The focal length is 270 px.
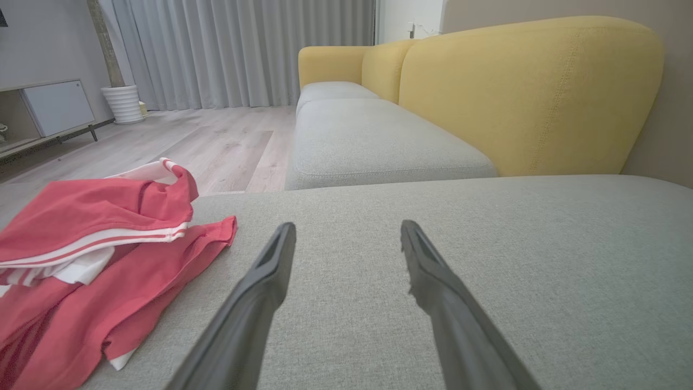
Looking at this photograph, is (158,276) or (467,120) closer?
(158,276)

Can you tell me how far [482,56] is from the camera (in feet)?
2.645

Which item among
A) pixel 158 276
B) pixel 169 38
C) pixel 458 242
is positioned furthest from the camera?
pixel 169 38

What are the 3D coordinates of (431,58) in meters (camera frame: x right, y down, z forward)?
(0.374, -0.649, 1.144)

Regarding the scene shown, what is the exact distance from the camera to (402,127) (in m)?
0.895

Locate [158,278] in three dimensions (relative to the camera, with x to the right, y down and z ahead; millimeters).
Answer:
(-176, 67, 242)

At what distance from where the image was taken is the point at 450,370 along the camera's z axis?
6.4cm

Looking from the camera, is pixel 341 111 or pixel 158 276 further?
pixel 341 111

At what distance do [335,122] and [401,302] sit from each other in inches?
31.71

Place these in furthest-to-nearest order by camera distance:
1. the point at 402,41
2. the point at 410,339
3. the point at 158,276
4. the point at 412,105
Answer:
the point at 402,41 → the point at 412,105 → the point at 158,276 → the point at 410,339

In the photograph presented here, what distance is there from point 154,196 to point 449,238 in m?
0.323

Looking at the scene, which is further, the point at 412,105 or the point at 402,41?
the point at 402,41

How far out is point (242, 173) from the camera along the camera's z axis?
1.501 metres

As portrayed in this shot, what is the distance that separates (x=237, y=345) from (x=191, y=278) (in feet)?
0.844

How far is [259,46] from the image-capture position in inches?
126.86

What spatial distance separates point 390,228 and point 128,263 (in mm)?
275

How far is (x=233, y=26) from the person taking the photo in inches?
122.12

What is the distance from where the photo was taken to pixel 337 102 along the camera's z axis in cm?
136.4

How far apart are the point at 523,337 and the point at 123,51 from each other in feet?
14.551

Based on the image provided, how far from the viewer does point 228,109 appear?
338.9cm

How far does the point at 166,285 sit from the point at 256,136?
215.5cm

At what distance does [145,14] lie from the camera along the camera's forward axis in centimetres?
293.4

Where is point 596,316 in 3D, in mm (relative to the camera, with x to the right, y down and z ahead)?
(224, 98, 225)
